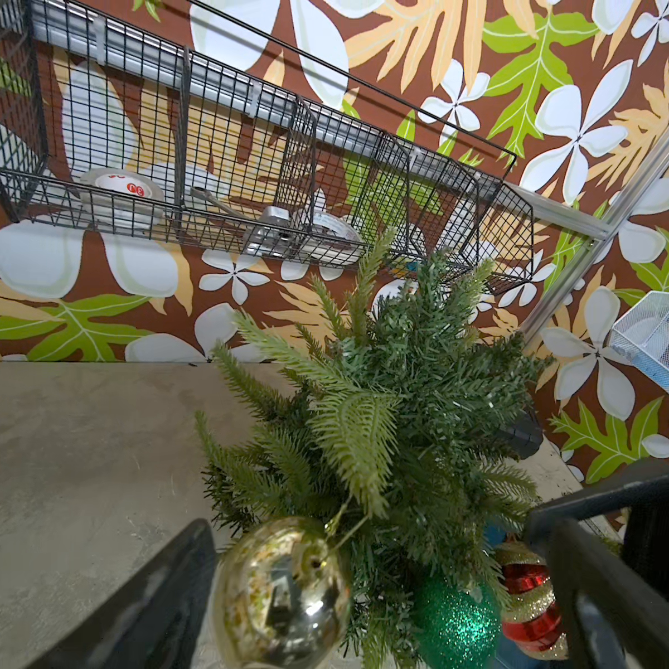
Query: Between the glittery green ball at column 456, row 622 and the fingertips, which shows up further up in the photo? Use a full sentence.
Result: The fingertips are further up in the photo.
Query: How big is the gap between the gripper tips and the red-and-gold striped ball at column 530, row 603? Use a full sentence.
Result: The red-and-gold striped ball at column 530, row 603 sits 8.0 inches from the gripper's fingertips.
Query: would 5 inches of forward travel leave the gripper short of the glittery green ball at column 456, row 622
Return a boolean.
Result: false
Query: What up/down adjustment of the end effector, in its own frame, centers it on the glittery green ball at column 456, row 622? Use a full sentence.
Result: The gripper's vertical error to the glittery green ball at column 456, row 622, expressed in its own frame, is 5.8 inches down.
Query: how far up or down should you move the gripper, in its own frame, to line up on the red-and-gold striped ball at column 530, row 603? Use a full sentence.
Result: The TCP, moving up or down in the gripper frame to center on the red-and-gold striped ball at column 530, row 603, needs to go 6.4 inches down.
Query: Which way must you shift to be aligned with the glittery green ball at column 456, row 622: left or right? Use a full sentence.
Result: Relative to the gripper, the glittery green ball at column 456, row 622 is on the right.
